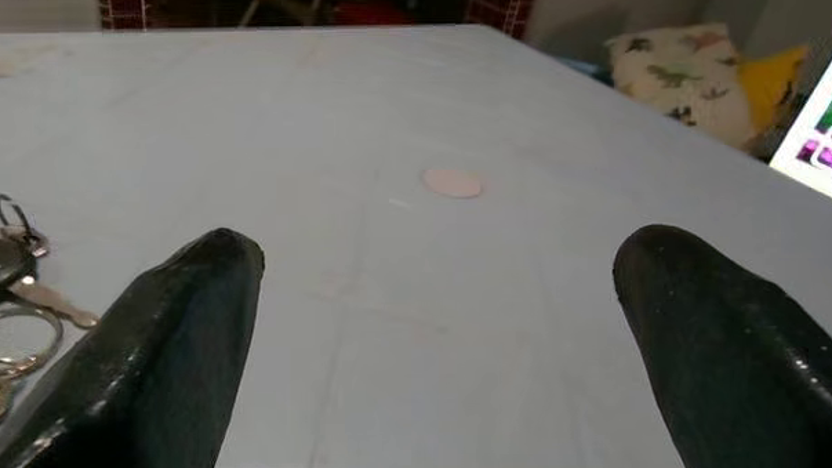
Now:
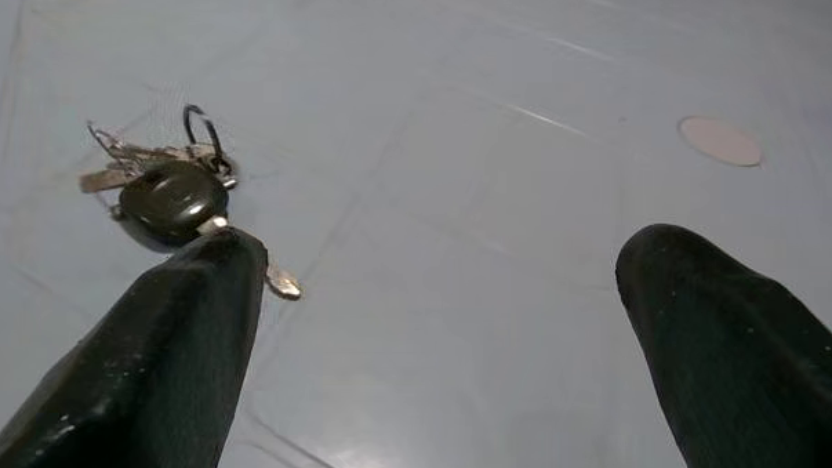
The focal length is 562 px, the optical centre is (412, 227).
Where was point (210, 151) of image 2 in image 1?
[21, 230]
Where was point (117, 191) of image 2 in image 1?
out of view
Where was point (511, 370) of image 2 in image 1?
[261, 355]
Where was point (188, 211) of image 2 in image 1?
[0, 276]
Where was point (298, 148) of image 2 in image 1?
[102, 220]
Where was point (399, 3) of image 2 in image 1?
[201, 98]
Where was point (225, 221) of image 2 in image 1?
[33, 280]
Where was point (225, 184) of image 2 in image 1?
[36, 253]
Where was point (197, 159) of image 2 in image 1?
[10, 237]
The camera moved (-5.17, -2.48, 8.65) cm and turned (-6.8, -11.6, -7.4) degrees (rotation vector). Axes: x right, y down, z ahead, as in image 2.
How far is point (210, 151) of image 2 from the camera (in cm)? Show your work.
In image 1: (21, 230)
Lens distortion: small
Corrected for the turn = (21, 230) rotated by (6.8, 11.6, 7.4) degrees = (174, 127)
Disparity in x = 174 - 210 = -36 px
Pixels from centre = 174 - 412 = -238 px
Depth = (focal length * move right - pixels from centre * move ahead) / disparity = (562 * (-5.17) - (-238) * 8.65) / (-36) = (-2905.54 - (-2058.7)) / (-36) = -846.84 / (-36) = 23.5 cm
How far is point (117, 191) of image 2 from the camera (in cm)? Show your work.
In image 1: out of view, so can't triangulate
Estimated depth ~ 20.9 cm
